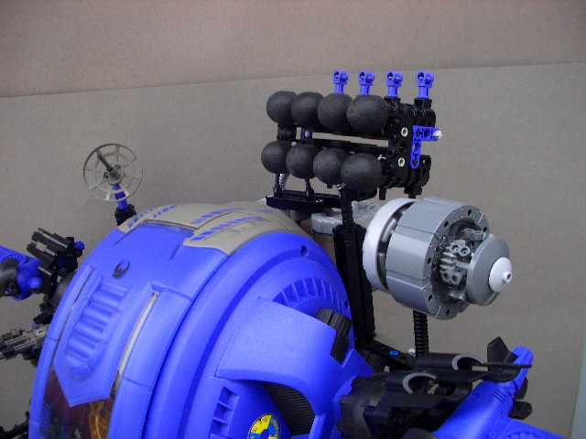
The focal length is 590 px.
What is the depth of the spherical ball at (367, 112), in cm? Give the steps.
Endpoints: (346, 115), (388, 115)
Physical span ≈ 2.3 cm
Span in the image = 388 - 346 = 42 px
Distance = focal length * physical span / span in the image = 590 * 2.3 / 42 = 32.3 cm
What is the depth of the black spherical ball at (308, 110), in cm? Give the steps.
Endpoints: (306, 91), (306, 128)
Physical span ≈ 2.3 cm
Span in the image = 128 - 91 = 37 px
Distance = focal length * physical span / span in the image = 590 * 2.3 / 37 = 36.7 cm
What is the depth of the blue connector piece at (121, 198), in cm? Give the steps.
Endpoints: (116, 183), (124, 209)
Physical span ≈ 2.2 cm
Span in the image = sqrt((124 - 116)^2 + (209 - 183)^2) = 27 px
Distance = focal length * physical span / span in the image = 590 * 2.2 / 27 = 48.1 cm
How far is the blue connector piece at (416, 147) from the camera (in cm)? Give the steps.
Endpoints: (415, 125), (415, 169)
Physical span ≈ 2.4 cm
Span in the image = 169 - 125 = 44 px
Distance = focal length * physical span / span in the image = 590 * 2.4 / 44 = 32.2 cm
